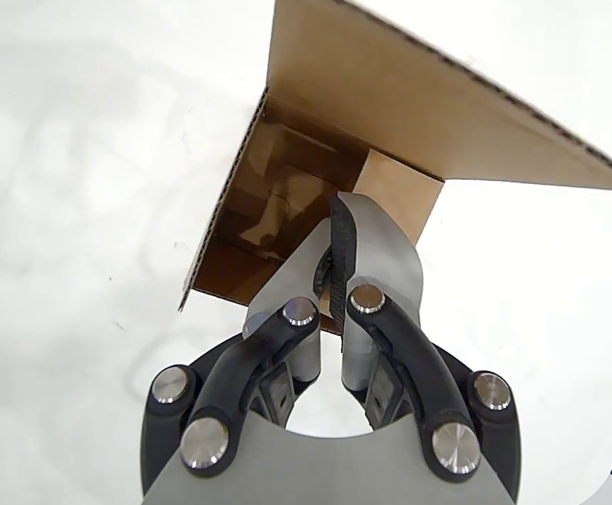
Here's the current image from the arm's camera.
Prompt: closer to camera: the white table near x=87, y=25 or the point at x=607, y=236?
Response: white table near x=87, y=25

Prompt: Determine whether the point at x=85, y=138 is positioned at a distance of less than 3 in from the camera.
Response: Nope.

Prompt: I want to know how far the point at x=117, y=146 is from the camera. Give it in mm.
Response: 194

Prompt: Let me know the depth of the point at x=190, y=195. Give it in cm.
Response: 20.6

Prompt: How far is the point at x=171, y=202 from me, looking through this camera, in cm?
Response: 20.6

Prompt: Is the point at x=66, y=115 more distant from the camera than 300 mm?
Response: Nope.

